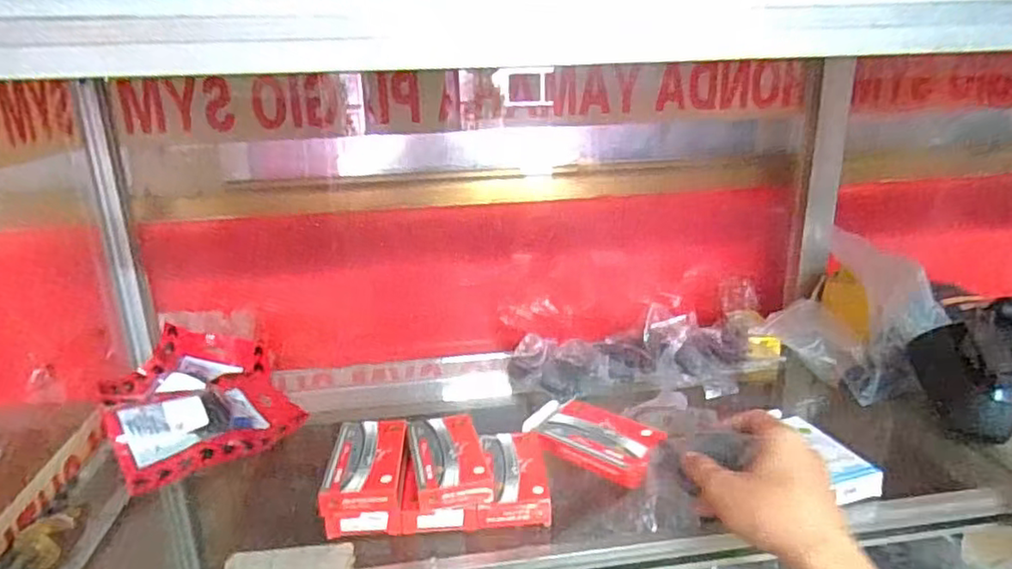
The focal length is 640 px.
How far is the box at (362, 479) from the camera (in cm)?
51.7
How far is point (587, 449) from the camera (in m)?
0.553
